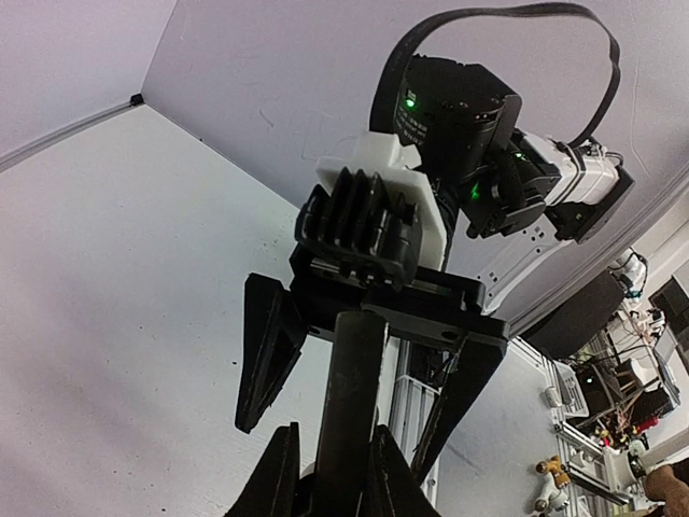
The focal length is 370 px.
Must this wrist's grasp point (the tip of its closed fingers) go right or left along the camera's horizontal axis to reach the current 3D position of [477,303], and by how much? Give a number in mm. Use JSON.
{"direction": "right", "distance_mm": 68}

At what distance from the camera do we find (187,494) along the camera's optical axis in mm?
300

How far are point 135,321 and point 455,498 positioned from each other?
534 millimetres

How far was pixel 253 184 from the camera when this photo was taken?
716 millimetres

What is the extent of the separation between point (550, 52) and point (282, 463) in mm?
703

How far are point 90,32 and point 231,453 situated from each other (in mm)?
657

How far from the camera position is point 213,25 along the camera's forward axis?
60.5 centimetres

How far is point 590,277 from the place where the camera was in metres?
0.688

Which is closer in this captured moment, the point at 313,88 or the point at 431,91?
the point at 431,91

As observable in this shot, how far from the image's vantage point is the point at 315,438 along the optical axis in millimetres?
431

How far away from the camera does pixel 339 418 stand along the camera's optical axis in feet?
0.263

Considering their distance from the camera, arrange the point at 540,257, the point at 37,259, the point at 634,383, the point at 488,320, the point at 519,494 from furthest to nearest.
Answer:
the point at 634,383
the point at 519,494
the point at 540,257
the point at 37,259
the point at 488,320

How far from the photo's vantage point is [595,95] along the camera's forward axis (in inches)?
20.27

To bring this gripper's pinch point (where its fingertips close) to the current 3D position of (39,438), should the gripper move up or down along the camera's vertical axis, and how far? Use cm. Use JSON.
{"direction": "down", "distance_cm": 13.1}

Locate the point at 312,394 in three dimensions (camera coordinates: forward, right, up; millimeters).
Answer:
(476, -32, -195)

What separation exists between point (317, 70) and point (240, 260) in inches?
14.64

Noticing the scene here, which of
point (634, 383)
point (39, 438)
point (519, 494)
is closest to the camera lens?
point (39, 438)

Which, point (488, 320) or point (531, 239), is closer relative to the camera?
point (488, 320)

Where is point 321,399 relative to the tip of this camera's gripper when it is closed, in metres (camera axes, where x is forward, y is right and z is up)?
(0.386, -0.020, -0.151)

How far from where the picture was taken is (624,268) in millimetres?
1577

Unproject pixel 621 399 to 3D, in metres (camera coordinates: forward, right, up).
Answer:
(2.026, 2.158, -1.108)

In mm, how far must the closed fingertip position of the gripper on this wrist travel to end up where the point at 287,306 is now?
100

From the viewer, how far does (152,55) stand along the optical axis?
25.53 inches

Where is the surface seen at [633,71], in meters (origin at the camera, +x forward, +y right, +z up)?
(0.464, 0.551, 0.334)

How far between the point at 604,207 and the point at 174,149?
0.715 m

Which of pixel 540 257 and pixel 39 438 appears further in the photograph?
pixel 540 257

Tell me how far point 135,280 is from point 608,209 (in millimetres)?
606
